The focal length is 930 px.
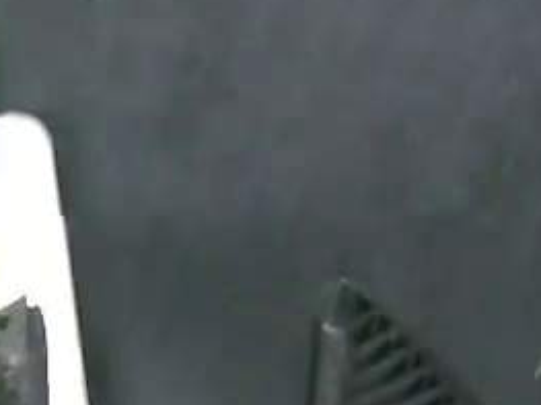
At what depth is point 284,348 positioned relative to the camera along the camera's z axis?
152mm

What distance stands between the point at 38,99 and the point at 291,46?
3.8cm

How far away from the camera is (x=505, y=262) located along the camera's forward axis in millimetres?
157

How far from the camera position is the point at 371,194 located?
149 mm

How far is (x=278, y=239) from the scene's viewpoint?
148 mm

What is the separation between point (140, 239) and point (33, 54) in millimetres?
32

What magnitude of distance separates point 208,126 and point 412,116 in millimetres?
31

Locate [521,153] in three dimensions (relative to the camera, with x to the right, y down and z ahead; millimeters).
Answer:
(38, -8, 153)

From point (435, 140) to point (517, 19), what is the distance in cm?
2.1

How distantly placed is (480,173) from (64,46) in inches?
2.65

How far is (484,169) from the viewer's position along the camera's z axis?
152mm

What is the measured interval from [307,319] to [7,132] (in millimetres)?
57

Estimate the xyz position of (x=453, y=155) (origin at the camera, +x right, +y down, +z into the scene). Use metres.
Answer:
(0.028, -0.007, 0.151)

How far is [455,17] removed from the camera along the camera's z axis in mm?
145

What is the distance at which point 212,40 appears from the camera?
0.453 ft

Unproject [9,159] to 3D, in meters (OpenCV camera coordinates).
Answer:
(-0.037, -0.006, 0.129)

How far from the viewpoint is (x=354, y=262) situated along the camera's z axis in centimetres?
15.1

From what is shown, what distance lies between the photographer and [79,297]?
143 mm
